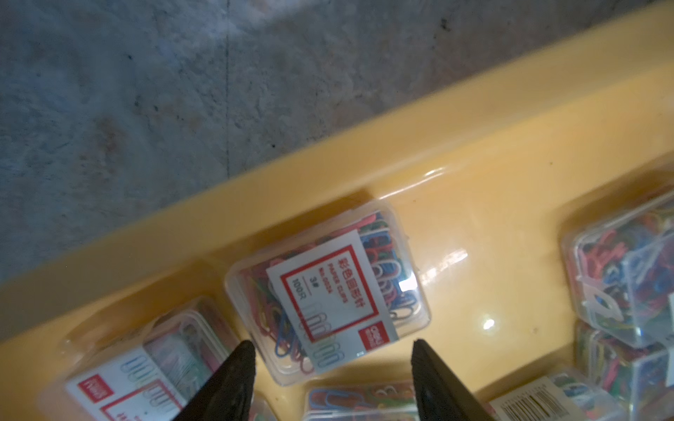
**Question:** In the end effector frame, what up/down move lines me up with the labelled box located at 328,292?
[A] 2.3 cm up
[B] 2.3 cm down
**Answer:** [A] 2.3 cm up

